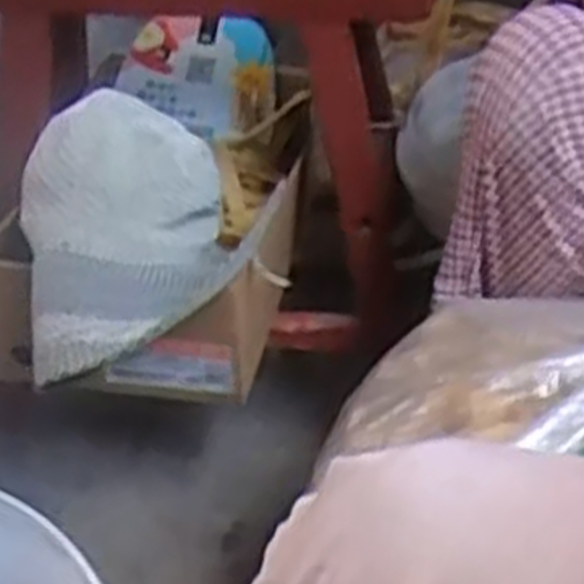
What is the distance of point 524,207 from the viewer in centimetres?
77.9

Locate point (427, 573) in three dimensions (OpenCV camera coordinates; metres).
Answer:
(0.046, 0.096, 0.403)

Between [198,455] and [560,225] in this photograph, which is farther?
[198,455]

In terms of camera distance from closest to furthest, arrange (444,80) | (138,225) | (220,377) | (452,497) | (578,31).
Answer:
(452,497)
(578,31)
(138,225)
(220,377)
(444,80)

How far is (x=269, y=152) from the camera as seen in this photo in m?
1.12

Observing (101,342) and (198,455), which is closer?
(101,342)

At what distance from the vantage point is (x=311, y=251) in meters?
1.25

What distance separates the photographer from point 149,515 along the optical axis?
3.274 feet

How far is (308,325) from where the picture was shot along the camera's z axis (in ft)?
3.37

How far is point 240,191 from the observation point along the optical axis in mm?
1086

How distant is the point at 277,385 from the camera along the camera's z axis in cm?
112.5

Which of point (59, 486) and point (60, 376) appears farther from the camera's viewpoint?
point (59, 486)

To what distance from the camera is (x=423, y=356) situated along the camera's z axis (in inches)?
30.47

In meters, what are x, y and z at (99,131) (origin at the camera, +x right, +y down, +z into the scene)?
(-0.139, -0.116, 0.859)

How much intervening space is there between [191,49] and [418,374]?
0.50 meters

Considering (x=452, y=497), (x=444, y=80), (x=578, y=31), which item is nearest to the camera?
(x=452, y=497)

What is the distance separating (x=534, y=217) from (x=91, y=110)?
33.9cm

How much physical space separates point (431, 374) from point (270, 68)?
1.538 feet

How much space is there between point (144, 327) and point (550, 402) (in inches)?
10.43

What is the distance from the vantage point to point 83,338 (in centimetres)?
77.3

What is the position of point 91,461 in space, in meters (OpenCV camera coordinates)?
(-0.180, 0.152, 1.065)

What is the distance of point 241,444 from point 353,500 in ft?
2.17

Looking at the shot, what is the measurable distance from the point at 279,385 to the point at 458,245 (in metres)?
0.34
